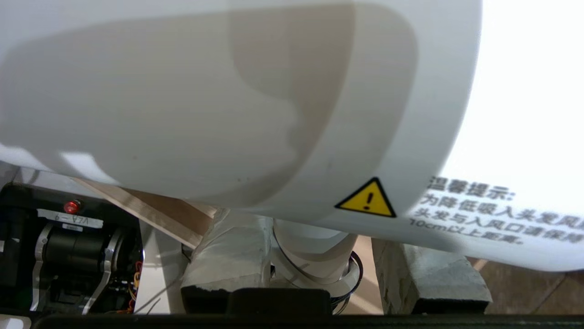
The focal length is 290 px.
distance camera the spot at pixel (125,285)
The camera is separated from the spot at pixel (125,285) by 63.1cm.

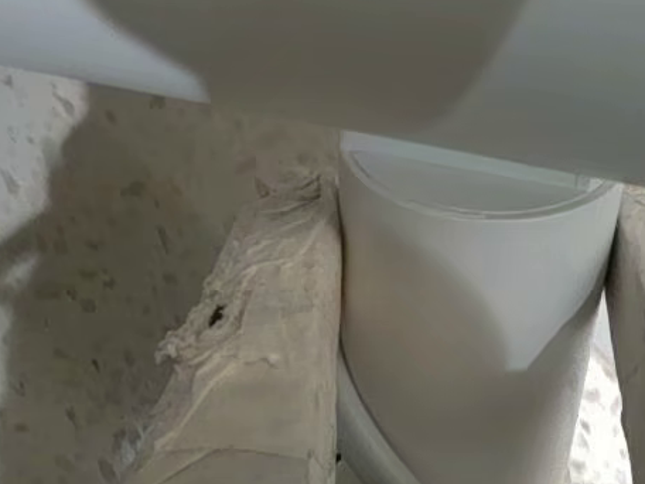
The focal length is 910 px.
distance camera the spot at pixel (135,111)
The camera is separated from the spot at pixel (135,111) by 20.8cm.

